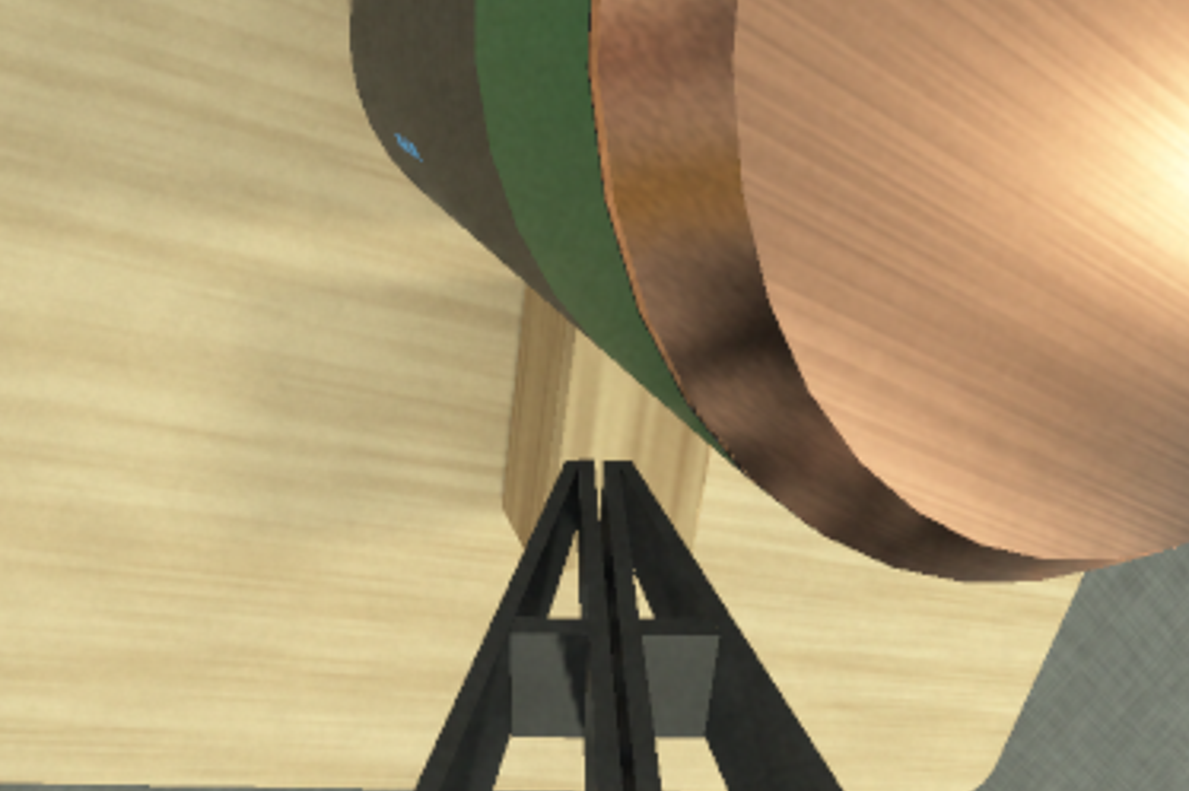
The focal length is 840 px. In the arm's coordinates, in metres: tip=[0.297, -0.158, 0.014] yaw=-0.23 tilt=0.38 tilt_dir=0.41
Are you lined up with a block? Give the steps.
Block: at (589, 424)
Going straight down, the gripper lands at: (455, 303)
Gap right in the picture ≈ 0.017 m
Gap up in the picture ≈ -0.016 m
Picture right, in the arm's axes = (cos(yaw), sin(yaw)) = (cos(-0.23), sin(-0.23)) = (0.974, -0.228)
Picture up, in the arm's axes = (-sin(yaw), cos(yaw)) = (0.228, 0.974)
Move = gap right × picture right + gap up × picture up = 0.017 × (0.974, -0.228) + (-0.016) × (0.228, 0.974) = (0.013, -0.019) m
New position = tip + move = (0.297, -0.158) + (0.013, -0.019) = (0.310, -0.177) m
Length of the move = √(0.013² + (-0.019)²) = 0.023 m
Lined up (within 0.02 m)? 0.023 ≥ 0.02, so no
